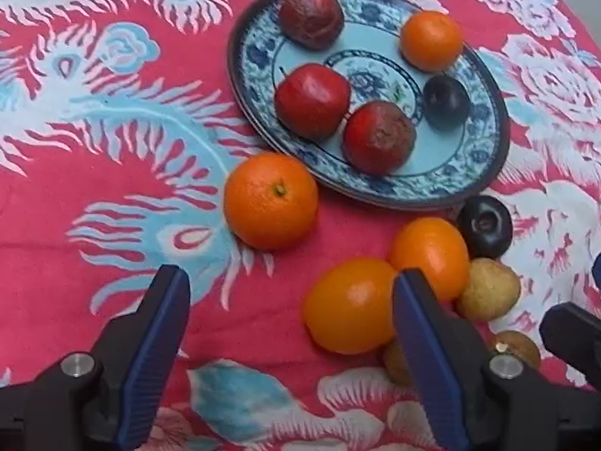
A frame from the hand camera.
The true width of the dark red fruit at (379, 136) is 30 millimetres.
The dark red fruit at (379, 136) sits 176 millimetres from the camera.
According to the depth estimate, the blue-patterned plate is 206 millimetres from the camera.
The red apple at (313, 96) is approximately 28 millimetres in width.
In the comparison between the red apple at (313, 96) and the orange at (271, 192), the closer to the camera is the orange.
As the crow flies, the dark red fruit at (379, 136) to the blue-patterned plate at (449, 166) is 52 millimetres.
